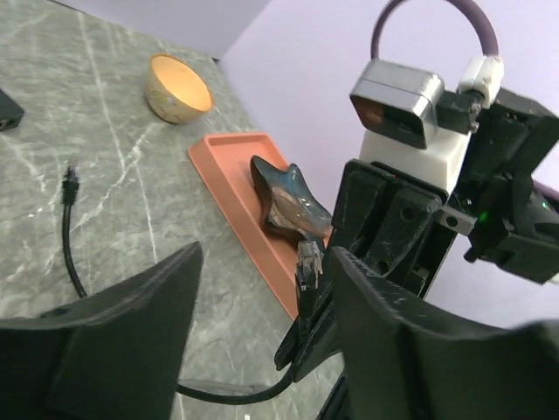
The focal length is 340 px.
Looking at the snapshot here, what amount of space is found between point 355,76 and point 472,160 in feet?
1.783

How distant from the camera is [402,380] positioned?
0.197 ft

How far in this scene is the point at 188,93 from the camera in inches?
22.27

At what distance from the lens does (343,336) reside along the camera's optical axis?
112mm

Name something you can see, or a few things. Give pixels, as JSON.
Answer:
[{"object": "plug", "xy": [307, 262]}]

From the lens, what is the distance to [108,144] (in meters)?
0.437

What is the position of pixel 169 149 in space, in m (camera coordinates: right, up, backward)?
(-0.167, 0.096, -0.521)

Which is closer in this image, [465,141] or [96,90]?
[465,141]

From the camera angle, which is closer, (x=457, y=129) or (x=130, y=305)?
(x=130, y=305)

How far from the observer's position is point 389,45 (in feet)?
2.214

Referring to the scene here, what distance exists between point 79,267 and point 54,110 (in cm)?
20.4

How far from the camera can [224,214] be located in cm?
53.3

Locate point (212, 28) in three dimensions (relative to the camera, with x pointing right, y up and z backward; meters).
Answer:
(-0.144, 0.403, -0.746)

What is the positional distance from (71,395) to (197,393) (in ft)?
1.018

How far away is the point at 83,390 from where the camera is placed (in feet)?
0.207

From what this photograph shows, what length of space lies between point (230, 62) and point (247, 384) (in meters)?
0.731

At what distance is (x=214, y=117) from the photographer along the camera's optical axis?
67.4cm

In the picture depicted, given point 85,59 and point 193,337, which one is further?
point 85,59
